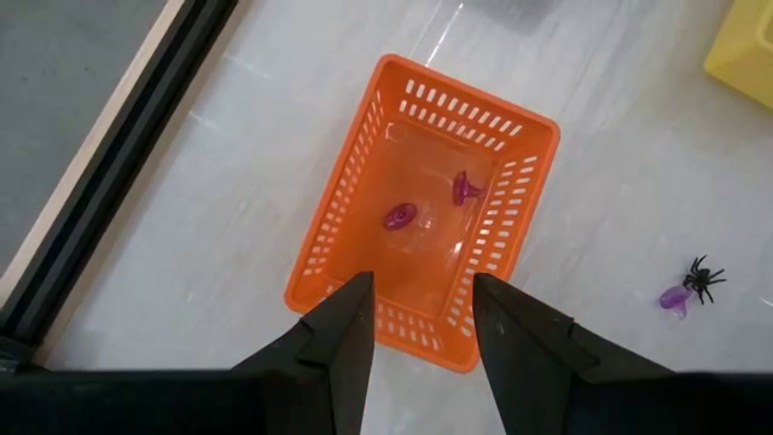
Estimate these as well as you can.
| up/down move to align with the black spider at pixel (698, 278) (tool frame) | 81 mm down. |
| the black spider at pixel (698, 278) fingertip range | 280 mm. |
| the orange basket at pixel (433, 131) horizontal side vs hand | Right. |
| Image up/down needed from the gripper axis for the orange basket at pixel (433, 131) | Up. |
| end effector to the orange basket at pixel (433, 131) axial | 181 mm. |
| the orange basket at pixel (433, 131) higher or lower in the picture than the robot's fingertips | Higher. |
